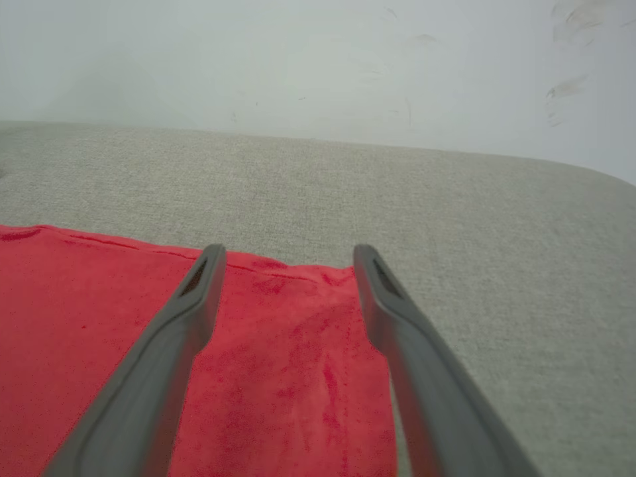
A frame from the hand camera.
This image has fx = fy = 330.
depth at the pale wall at column 287, row 59: 45 cm
the spot at pixel column 609, row 183 distance to camera: 32 cm
the spot at pixel column 493, row 120 vs the spot at pixel column 360, row 259 nearer: the spot at pixel column 360, row 259
the spot at pixel column 152, row 292 vs the spot at pixel column 163, row 360 closest: the spot at pixel column 163, row 360
depth at the spot at pixel column 423, row 82: 46 cm
measured depth of the spot at pixel column 478, row 189: 27 cm
straight-line distance the pale wall at column 287, row 59 to the spot at pixel column 478, row 189: 33 cm
